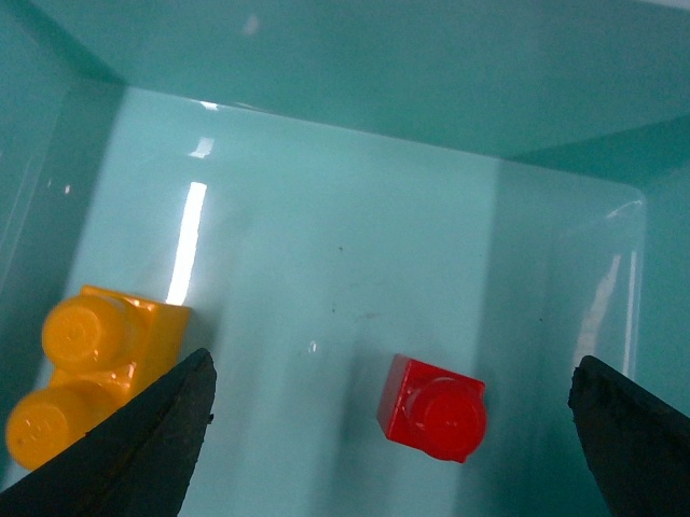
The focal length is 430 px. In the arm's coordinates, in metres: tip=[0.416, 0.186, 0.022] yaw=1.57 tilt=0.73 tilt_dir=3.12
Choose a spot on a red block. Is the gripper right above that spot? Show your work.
Red block: pixel (435, 408)
Spot straight below the gripper: (365, 363)
Gap right in the picture ≈ 0.020 m
Gap up in the picture ≈ -0.014 m
Picture right, in the arm's axes = (cos(yaw), sin(yaw)) = (cos(1.57), sin(1.57)) = (0.001, 1.000)
Picture up, in the arm's axes = (-sin(yaw), cos(yaw)) = (-1.000, 0.001)
Move = gap right * picture right + gap up * picture up = 0.020 * (0.001, 1.000) + (-0.014) * (-1.000, 0.001) = (0.014, 0.020) m
New position = tip + move = (0.416, 0.186) + (0.014, 0.020) = (0.430, 0.206) m
Distance to move = sqrt(0.014^2 + 0.020^2) = 0.024 m
Lined up (within 0.02 m)? 0.024 >= 0.02, so no
